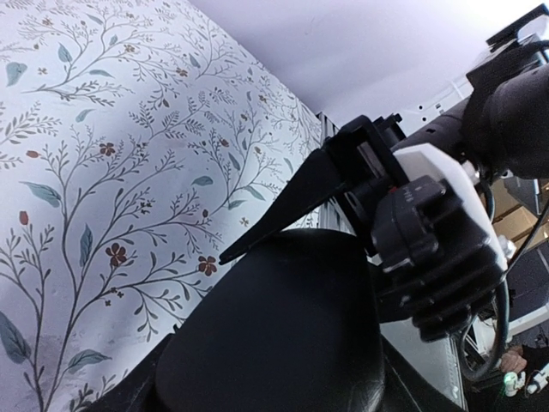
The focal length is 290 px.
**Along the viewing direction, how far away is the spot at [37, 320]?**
~4.5 in

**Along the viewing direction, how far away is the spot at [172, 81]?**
~12.3 in

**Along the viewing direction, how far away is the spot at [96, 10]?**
~10.6 in

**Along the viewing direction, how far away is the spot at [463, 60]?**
~20.2 in

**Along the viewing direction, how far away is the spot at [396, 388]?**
~2.5 in

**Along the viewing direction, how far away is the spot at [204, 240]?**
~9.2 in

